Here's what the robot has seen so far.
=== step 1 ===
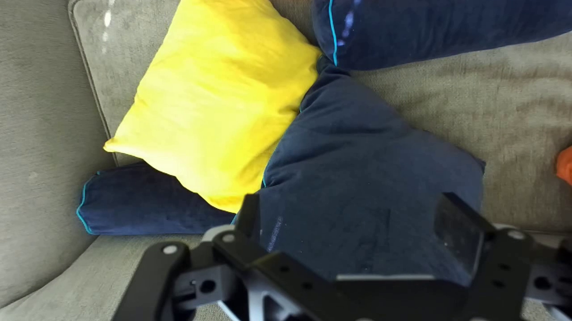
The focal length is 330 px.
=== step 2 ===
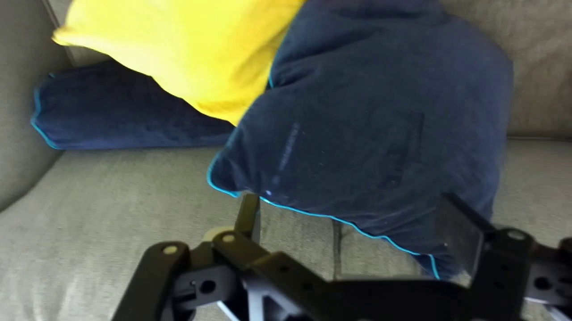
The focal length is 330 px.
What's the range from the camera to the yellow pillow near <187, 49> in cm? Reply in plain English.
I'd say 45.7 centimetres.
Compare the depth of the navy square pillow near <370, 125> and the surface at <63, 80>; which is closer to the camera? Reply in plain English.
Going with the navy square pillow near <370, 125>.
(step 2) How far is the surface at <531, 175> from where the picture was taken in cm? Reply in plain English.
Its depth is about 58.7 centimetres.
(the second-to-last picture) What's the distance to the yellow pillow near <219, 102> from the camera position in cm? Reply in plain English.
Depth: 55.5 centimetres.
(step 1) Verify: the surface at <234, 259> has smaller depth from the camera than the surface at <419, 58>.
Yes
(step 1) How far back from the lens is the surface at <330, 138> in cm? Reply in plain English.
It's roughly 51.1 centimetres from the lens.
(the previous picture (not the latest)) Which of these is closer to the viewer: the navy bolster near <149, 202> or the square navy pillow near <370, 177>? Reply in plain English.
Should be the square navy pillow.
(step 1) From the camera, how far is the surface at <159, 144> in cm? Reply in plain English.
I'd say 60.6 centimetres.
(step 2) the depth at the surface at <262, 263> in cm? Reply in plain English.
It's roughly 9.4 centimetres from the lens.
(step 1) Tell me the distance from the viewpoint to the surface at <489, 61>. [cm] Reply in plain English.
About 62.9 centimetres from the camera.
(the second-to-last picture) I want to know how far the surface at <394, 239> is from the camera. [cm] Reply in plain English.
Estimated at 46.6 centimetres.
